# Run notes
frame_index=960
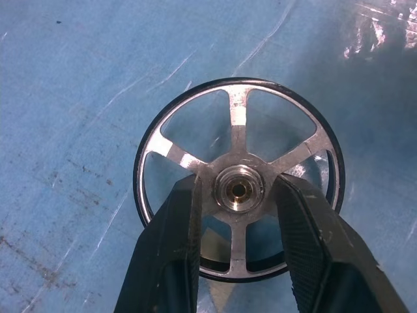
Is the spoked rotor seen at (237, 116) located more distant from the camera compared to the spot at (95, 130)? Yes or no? No
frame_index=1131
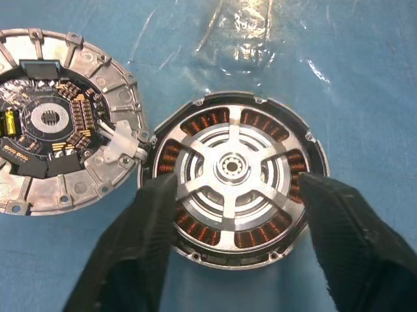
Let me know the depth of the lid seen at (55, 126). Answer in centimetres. It's about 12.1 centimetres away.
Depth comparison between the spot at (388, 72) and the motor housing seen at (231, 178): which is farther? The more distant is the spot at (388, 72).
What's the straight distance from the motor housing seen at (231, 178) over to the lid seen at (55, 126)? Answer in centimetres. About 8.8 centimetres.
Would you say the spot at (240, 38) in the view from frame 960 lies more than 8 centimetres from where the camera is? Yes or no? Yes
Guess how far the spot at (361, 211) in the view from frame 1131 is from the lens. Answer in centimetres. The spot at (361, 211) in the view from frame 1131 sits about 7.1 centimetres away.
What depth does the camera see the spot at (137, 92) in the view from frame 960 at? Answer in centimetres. I'd say 14.5 centimetres.
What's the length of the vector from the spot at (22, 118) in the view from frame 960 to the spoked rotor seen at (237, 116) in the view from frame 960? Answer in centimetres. The distance is about 13.6 centimetres.
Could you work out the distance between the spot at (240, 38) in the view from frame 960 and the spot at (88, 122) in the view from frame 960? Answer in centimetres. Around 9.8 centimetres, point to point.
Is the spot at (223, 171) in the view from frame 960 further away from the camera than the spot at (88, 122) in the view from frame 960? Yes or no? No
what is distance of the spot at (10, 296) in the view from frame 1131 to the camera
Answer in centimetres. 14.5 centimetres or so.
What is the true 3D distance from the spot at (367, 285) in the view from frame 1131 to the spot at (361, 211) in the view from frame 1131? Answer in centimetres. 1.9 centimetres or so.
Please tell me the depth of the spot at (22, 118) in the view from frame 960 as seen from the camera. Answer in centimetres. It's about 15.2 centimetres away.
